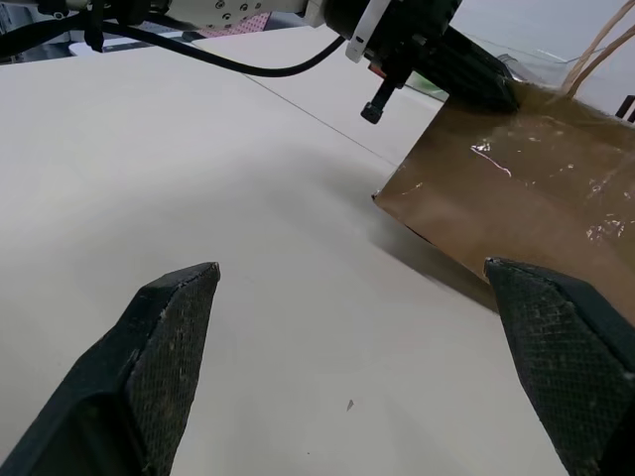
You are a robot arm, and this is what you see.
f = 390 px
Check which of the spot at <559, 278> and the bag at <536, 188> is farther from the camera. Format: JSON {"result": "bag at <536, 188>"}
What's the depth of the spot at <523, 292> in this frame (centimeters)? Format: JSON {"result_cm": 8.4}
If you measured from the camera, how much farther would the spot at <449, 163> be than the spot at <380, 38> (centimeters)? Format: JSON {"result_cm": 3.9}
What's the distance to the spot at <618, 230> from the camera position (centimeters)? Format: JSON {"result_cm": 23.7}
